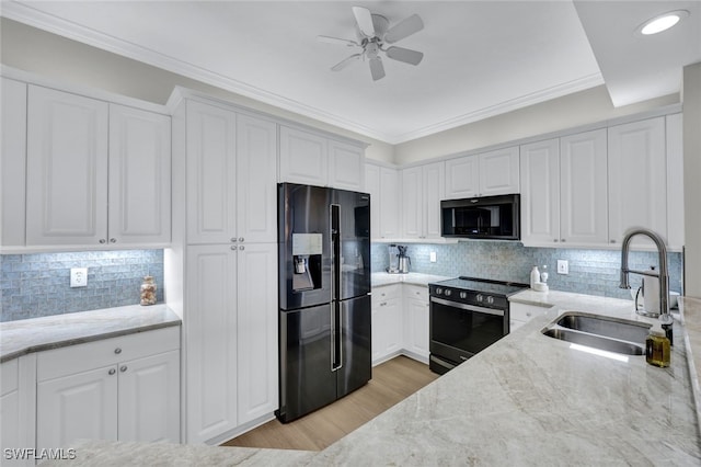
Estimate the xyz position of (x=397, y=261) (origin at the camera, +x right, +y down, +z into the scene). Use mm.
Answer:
(658, 395, 4266)

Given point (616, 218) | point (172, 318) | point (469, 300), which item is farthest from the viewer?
point (469, 300)

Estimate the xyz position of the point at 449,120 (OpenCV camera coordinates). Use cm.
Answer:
(123, -140, 374)

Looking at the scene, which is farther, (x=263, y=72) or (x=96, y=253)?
(x=263, y=72)

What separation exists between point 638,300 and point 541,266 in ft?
3.25

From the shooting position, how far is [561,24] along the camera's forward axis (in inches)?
79.2

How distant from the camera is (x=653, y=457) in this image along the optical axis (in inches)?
28.8

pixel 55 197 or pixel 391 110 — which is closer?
pixel 55 197

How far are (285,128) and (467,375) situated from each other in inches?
84.3

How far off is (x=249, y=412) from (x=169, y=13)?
9.18 feet

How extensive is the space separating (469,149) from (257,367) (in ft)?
10.4

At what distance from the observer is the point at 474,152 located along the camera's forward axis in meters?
3.21

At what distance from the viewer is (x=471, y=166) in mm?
3250

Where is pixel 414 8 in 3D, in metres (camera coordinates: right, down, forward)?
(0.40, -1.40, 1.88)

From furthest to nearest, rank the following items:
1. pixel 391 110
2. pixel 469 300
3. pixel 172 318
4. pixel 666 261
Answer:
pixel 391 110, pixel 469 300, pixel 172 318, pixel 666 261

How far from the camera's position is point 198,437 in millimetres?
2012

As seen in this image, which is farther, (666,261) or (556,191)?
(556,191)

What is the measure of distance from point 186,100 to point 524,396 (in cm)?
242

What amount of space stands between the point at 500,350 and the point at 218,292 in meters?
1.78

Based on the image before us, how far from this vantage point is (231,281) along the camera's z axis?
218 centimetres

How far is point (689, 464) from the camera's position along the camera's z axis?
2.31 ft

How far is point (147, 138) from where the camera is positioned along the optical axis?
84.0 inches

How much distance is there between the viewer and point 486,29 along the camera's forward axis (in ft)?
6.79
